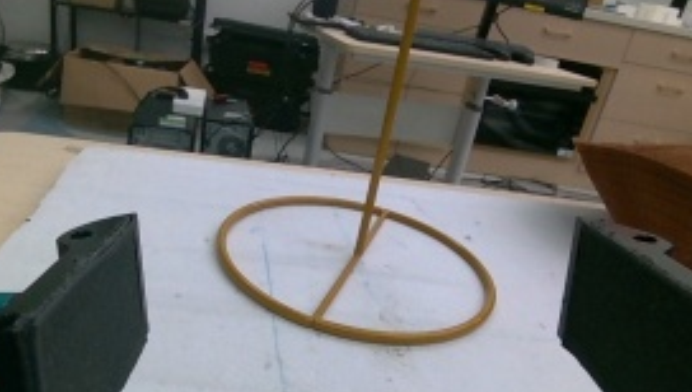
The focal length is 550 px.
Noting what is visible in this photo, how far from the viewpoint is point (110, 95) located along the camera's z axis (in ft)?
8.062

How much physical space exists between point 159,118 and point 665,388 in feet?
5.151

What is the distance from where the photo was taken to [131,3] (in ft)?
9.401

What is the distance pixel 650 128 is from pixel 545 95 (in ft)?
1.903

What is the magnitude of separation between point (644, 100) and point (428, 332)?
10.185ft

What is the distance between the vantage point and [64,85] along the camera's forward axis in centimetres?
243.0

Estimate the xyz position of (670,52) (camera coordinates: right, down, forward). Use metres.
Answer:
(1.585, -0.702, 2.875)

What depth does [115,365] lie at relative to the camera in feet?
0.276

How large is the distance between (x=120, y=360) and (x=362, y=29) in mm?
1653

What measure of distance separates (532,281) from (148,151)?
0.304 meters

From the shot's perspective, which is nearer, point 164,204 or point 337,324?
point 337,324

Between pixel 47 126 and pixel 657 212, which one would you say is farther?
pixel 47 126

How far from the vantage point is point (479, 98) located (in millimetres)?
2108

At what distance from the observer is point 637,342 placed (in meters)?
0.087

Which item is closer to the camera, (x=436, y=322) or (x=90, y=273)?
(x=90, y=273)

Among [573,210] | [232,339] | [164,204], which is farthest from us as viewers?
[573,210]

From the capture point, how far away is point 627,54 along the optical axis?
2.861 meters

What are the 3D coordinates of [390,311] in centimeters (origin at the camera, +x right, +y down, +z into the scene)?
(2.2, 5.9, 28.1)

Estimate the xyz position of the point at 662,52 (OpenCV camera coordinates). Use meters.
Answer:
(1.547, -0.702, 2.871)

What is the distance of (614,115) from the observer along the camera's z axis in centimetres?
296.8

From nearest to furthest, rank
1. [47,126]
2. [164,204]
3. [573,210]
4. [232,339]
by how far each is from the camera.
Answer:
1. [232,339]
2. [164,204]
3. [573,210]
4. [47,126]

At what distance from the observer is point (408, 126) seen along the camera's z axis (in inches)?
83.98

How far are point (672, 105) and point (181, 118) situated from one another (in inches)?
101.20
